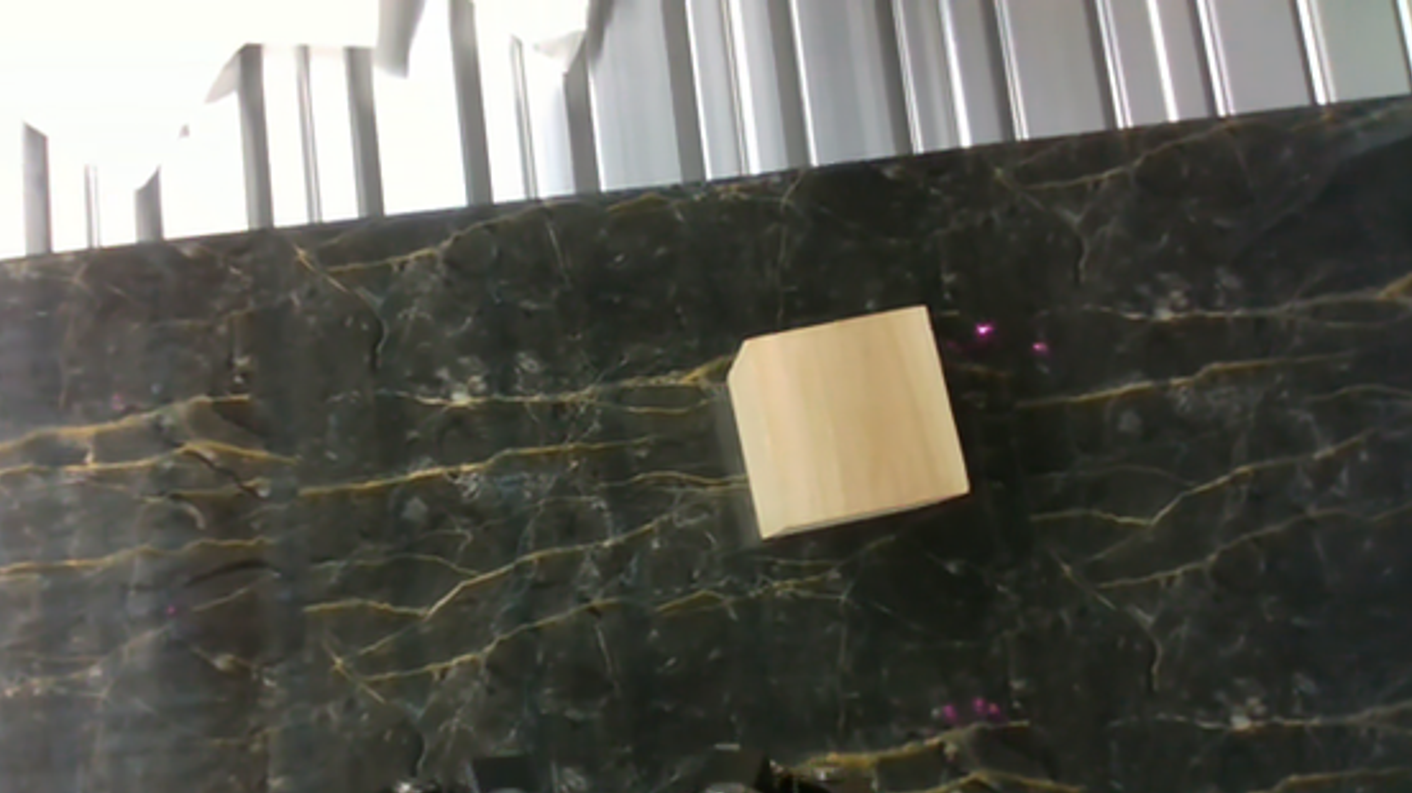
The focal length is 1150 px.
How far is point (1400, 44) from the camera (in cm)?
43.9
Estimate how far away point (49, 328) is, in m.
0.412
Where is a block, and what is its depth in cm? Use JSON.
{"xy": [847, 436], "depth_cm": 35.7}
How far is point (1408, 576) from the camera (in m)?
0.411
